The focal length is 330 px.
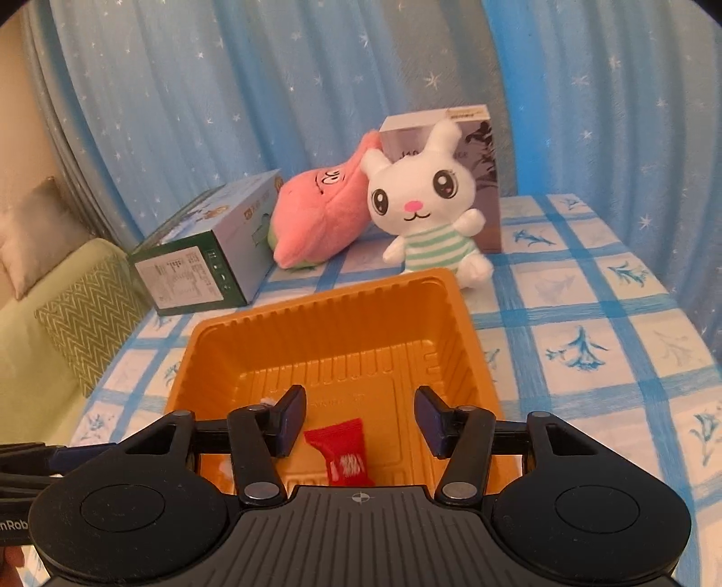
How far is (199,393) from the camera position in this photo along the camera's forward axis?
0.974 ft

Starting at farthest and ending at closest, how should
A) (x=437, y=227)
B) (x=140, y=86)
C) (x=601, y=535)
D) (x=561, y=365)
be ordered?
(x=140, y=86) → (x=437, y=227) → (x=561, y=365) → (x=601, y=535)

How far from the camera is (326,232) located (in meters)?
0.444

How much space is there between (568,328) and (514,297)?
2.91 inches

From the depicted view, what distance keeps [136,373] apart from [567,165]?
31.59 inches

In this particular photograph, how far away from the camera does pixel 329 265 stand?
0.500 m

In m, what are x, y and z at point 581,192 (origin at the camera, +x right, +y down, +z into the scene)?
(0.413, -0.224, 0.502)

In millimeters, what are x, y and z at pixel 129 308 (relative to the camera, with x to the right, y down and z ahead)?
(-833, -15, 1015)

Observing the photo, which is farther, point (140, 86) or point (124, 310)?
point (124, 310)

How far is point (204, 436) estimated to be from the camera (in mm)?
83

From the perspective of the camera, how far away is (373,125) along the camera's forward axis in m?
0.609

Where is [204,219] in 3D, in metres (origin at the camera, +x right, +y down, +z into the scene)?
(-0.231, -0.139, 0.449)

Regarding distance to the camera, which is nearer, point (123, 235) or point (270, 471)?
point (270, 471)

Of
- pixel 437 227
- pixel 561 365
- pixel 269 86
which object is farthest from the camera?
pixel 269 86

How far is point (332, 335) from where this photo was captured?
330 millimetres

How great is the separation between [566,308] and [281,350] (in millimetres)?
308

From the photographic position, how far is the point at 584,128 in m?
0.429

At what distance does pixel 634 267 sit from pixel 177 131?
1050 mm

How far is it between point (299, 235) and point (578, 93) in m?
0.527

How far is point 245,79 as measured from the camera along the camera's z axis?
59.9cm

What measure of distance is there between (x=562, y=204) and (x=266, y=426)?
0.583m

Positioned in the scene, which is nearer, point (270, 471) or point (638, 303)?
point (270, 471)

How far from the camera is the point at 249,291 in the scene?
0.472 metres
